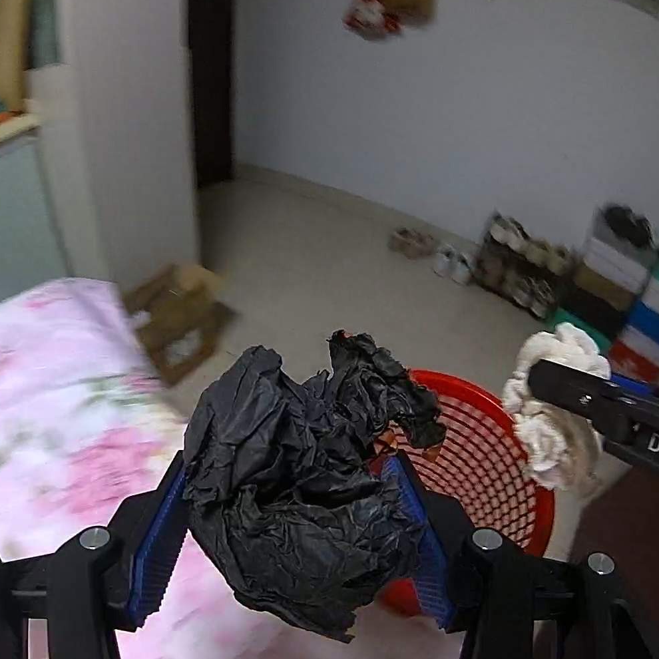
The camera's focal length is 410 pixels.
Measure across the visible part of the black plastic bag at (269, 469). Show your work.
Actual size ~ 5.7 cm
Edges: (184, 451), (399, 497)
Size in pixels = sqrt((399 - 184)**2 + (497 - 451)**2) = 220 px
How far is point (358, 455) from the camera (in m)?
0.104
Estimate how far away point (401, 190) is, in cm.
183.2
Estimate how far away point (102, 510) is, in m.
0.225
